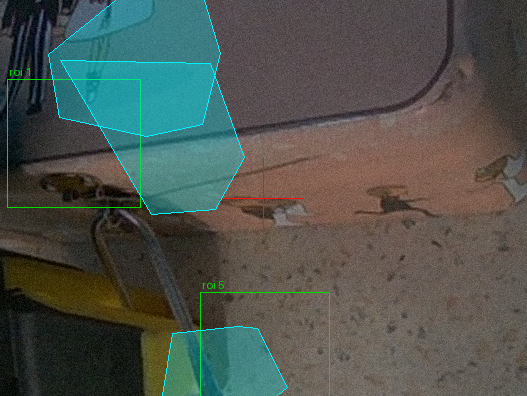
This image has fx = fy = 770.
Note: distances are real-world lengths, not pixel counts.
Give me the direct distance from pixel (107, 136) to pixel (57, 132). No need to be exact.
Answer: 2 cm.
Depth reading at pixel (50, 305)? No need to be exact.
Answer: 21 cm.
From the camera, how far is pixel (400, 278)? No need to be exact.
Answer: 25 cm.
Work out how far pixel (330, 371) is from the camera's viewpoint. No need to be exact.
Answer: 25 cm.
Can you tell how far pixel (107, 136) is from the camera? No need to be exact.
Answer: 21 cm.
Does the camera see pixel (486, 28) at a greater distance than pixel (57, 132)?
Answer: Nope.
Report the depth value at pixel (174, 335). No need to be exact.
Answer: 23 cm.
